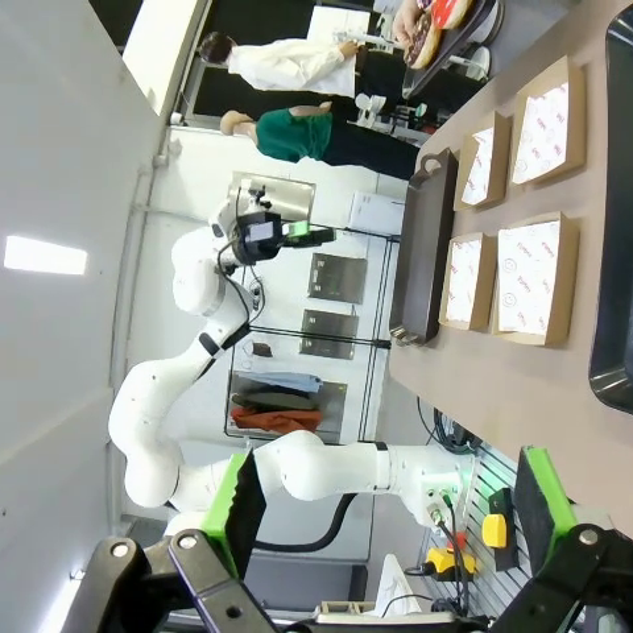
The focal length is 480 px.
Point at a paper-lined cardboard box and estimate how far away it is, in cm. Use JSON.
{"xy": [471, 263], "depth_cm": 71.7}
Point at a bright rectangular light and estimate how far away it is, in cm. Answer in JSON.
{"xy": [34, 256], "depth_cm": 219.5}
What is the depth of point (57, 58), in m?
1.897
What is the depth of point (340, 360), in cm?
430.7
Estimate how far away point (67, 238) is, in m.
2.596
